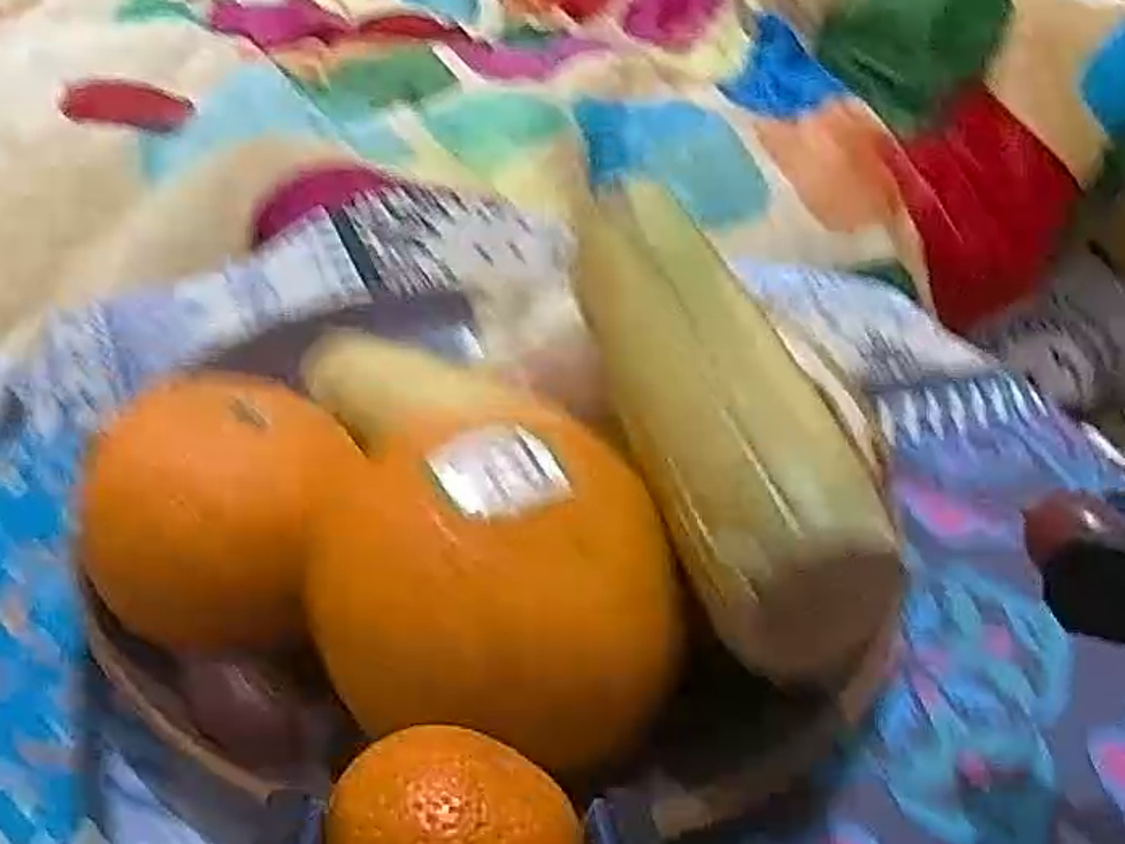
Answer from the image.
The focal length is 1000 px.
Input: The long yellow-green fruit seen at (x=777, y=509) wider than 6 cm? Reply YES or NO.
Output: NO
Input: In the frame, which way do you look from the brown plate seen at (x=731, y=741) to find the long yellow-green fruit seen at (x=777, y=509): down or up?
Output: Up
Input: Without touching the camera, which way should the long yellow-green fruit seen at (x=777, y=509) be moved sideways so that it's centred horizontally in the frame?
Output: Left
